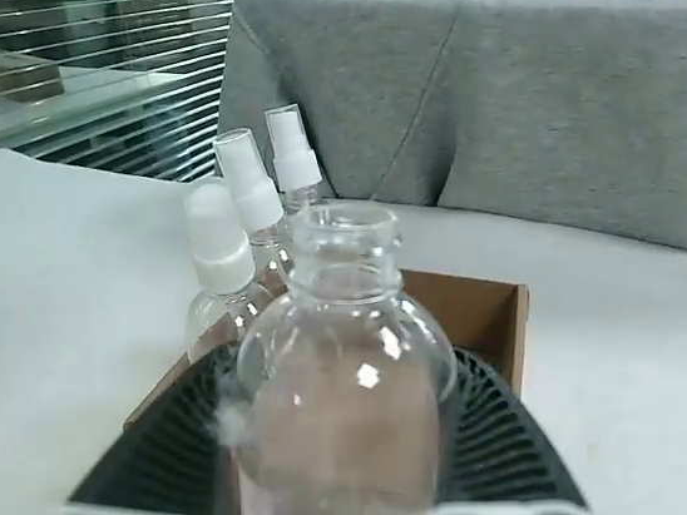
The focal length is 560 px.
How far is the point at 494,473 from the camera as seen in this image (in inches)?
3.34

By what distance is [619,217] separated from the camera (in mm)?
472

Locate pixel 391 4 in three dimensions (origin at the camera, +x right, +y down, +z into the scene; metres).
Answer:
(0.038, -0.200, 0.449)

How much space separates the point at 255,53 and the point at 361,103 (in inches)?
4.47

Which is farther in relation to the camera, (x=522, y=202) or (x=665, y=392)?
(x=522, y=202)

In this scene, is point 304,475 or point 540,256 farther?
point 540,256

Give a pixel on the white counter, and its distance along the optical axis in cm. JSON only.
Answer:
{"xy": [50, 290], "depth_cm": 43.0}

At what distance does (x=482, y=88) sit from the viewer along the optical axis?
1.483ft

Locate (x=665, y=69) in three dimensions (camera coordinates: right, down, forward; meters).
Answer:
(0.221, -0.129, 0.389)

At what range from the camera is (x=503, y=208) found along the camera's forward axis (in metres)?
0.513

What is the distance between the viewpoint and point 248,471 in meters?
0.100

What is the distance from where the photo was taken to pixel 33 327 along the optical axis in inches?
15.31

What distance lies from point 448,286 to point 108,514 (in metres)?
0.289

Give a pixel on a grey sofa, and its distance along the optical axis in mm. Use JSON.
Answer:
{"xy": [475, 103], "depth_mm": 463}

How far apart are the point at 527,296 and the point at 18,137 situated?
2.955 ft

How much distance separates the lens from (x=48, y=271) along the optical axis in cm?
45.5

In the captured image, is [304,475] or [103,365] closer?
[304,475]

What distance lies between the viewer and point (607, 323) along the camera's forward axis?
38.9 centimetres

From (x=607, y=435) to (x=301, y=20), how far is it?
0.406 metres
